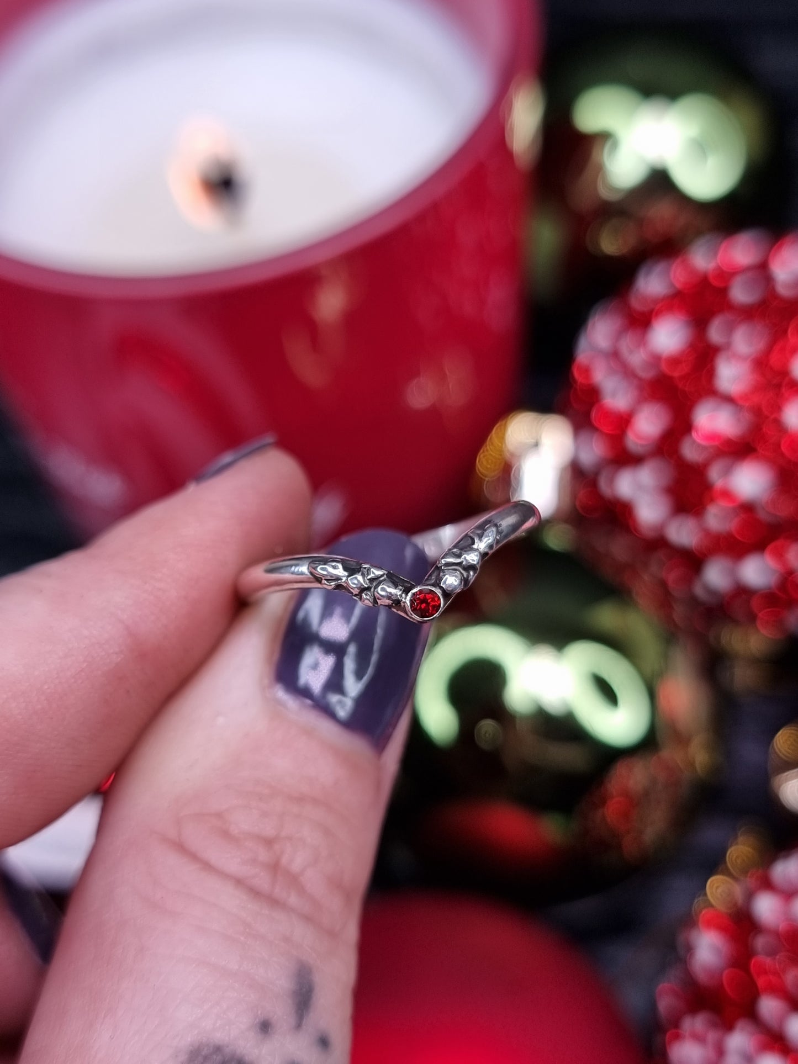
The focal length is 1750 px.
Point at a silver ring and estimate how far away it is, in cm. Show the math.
Position in the image: (391, 586)
Opposite edges: (243, 597), (538, 523)
Apparent span = sqrt((538 - 243)^2 + (597 - 523)^2) = 304 px
Physical span: about 1.9 cm
Depth = focal length * physical span / apparent span = 1750 * 1.9 / 304 = 10.9 cm
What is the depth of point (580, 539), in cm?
14.9
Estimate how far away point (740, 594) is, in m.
0.135
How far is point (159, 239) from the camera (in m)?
0.152
